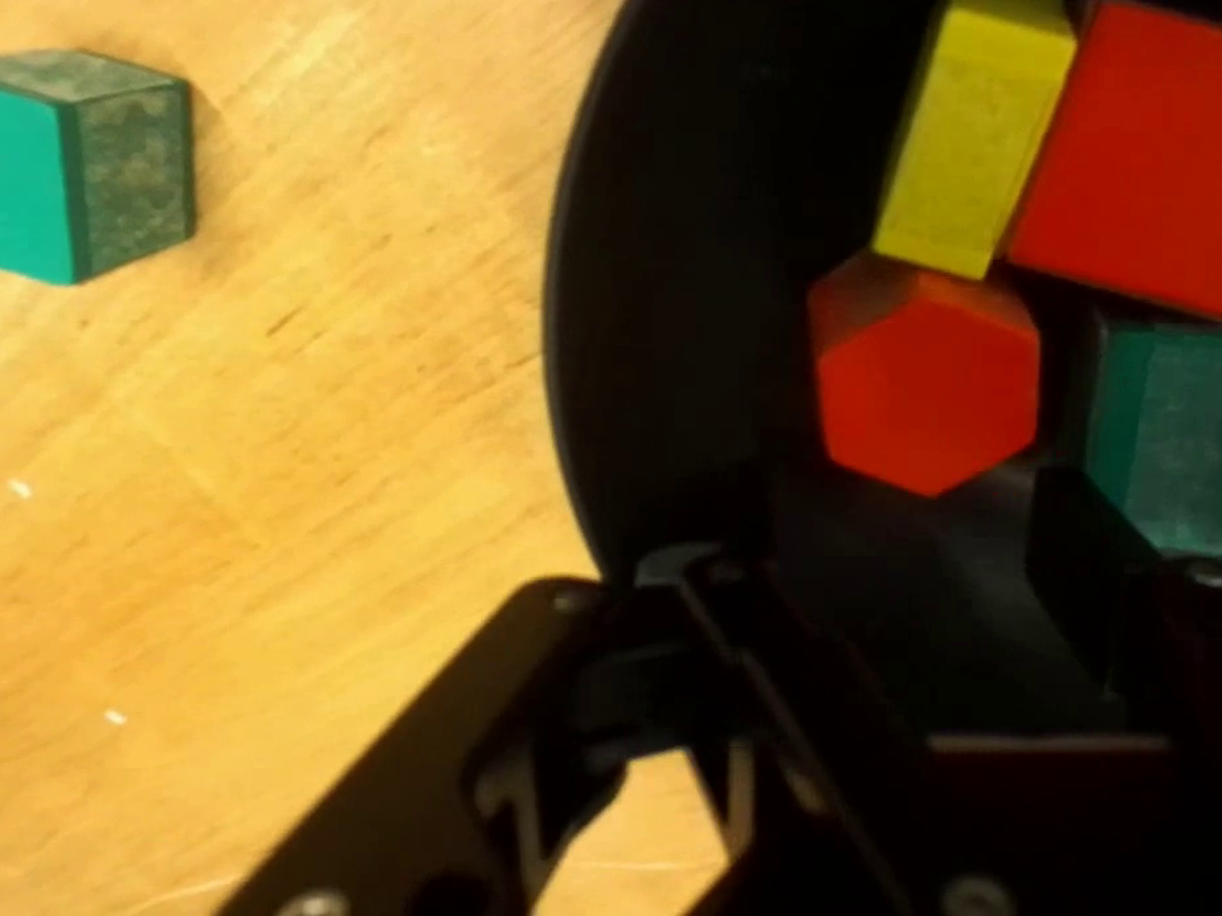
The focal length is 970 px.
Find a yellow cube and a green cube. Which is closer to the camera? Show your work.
Yellow cube: pixel (1000, 40), depth ~ 12.8 cm
Green cube: pixel (58, 126), depth ~ 15.8 cm
Depths: 12.8 < 15.8
Closer to the camera: yellow cube
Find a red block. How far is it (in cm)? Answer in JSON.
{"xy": [1200, 103], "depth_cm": 12.9}
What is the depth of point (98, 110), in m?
0.165
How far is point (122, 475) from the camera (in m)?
0.233
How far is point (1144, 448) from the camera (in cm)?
15.0
